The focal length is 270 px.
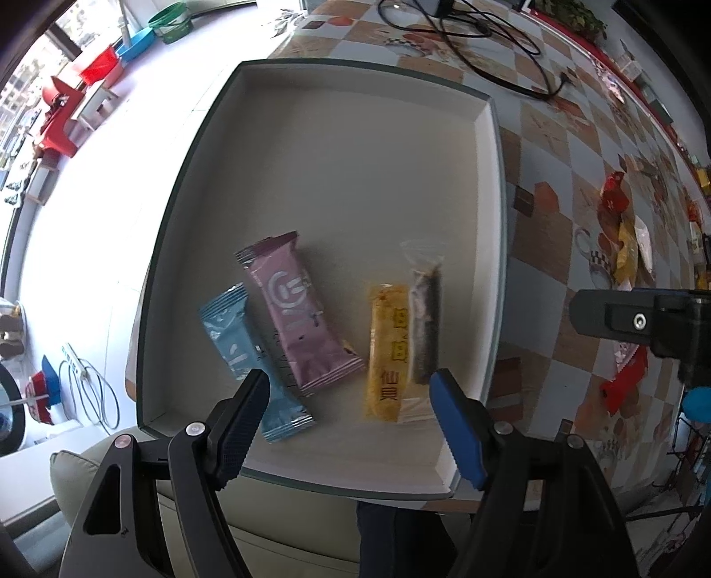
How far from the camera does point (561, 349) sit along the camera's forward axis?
0.17m

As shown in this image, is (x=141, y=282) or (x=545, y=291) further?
(x=141, y=282)

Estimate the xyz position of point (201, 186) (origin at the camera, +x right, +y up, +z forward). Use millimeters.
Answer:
(-106, 83, 161)

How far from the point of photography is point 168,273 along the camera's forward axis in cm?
14.8

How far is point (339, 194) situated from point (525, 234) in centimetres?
14.4

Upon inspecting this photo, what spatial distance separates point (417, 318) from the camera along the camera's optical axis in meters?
0.14

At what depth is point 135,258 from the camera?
73.5 centimetres

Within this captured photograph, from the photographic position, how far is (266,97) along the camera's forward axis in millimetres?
174

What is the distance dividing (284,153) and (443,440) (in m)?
0.23

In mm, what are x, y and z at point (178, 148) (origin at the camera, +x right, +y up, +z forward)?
(-640, 577, 756)

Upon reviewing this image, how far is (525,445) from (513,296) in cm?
13.9

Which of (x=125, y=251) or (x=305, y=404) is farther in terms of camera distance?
(x=125, y=251)

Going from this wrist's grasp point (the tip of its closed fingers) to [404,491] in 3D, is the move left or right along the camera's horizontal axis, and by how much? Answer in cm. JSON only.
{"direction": "right", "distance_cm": 3.3}

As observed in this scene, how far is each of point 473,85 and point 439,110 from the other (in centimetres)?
6.9

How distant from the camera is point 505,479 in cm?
5.0

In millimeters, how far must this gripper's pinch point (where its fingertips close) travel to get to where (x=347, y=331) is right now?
37

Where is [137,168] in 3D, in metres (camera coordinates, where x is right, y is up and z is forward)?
(-0.866, 0.547, 0.758)

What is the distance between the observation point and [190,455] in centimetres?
5.7

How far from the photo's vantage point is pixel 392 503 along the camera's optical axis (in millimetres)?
164

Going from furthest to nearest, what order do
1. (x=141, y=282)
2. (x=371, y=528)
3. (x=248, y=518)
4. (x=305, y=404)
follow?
(x=141, y=282), (x=248, y=518), (x=371, y=528), (x=305, y=404)

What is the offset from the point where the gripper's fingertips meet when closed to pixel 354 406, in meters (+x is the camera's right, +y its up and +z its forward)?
(0.003, -0.028, 0.028)

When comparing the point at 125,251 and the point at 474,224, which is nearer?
the point at 474,224

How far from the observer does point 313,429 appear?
0.16 m

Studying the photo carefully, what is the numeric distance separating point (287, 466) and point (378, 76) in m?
0.28

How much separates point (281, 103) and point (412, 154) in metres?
0.11

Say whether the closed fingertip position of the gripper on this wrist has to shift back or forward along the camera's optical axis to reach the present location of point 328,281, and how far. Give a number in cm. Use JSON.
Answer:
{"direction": "forward", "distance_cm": 3.5}

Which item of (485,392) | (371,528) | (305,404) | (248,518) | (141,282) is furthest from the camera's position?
(141,282)
